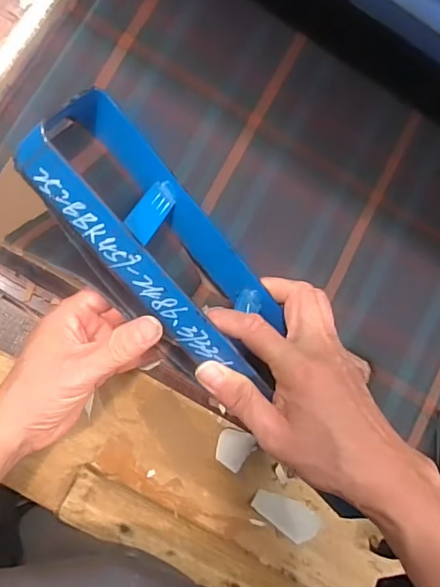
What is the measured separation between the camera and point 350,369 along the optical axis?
341mm

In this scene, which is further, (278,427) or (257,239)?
(257,239)

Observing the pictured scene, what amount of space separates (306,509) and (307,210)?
0.28 meters

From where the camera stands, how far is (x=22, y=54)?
38.7 centimetres

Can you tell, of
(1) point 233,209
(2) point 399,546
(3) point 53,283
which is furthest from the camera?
(1) point 233,209

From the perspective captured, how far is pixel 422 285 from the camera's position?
0.49 meters

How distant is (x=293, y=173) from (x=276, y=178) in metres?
0.02

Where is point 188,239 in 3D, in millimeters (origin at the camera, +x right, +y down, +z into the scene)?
(-26, -42, 355)

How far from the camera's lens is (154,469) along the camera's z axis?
1.431ft

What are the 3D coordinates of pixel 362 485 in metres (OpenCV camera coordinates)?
(0.081, 0.111, 0.307)

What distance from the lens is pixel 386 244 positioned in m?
0.48

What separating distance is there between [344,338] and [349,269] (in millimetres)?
64

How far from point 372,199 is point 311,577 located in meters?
0.35

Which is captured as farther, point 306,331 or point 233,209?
point 233,209

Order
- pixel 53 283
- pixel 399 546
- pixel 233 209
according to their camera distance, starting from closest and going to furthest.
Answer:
pixel 399 546 < pixel 53 283 < pixel 233 209

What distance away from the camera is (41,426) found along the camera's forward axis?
0.30m

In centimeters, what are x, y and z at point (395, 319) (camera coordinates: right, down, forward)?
(16.1, 2.1, 48.2)

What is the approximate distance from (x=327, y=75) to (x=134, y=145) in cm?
24.1

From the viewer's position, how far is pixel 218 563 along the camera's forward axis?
426mm

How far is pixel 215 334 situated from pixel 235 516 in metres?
0.23

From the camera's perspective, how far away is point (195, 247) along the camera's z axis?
35.9cm

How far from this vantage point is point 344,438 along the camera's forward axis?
1.005 ft
